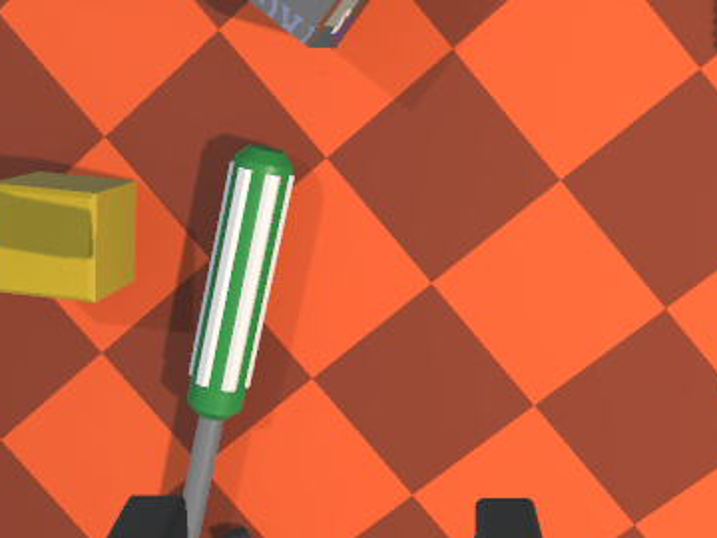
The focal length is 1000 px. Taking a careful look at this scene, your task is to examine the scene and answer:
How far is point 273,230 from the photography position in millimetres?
253

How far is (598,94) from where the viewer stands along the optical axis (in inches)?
9.56

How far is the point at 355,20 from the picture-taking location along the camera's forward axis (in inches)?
9.81

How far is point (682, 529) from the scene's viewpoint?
262 mm

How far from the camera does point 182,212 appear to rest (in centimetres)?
26.8

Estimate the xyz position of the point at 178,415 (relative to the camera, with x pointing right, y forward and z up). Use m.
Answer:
(-0.050, 0.280, -0.041)

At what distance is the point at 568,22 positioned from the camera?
24.1cm

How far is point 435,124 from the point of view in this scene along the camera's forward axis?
0.251m

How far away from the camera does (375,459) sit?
273mm

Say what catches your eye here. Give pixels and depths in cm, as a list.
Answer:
- block [62,236]: 24.5 cm
- screwdriver [228,337]: 25.6 cm
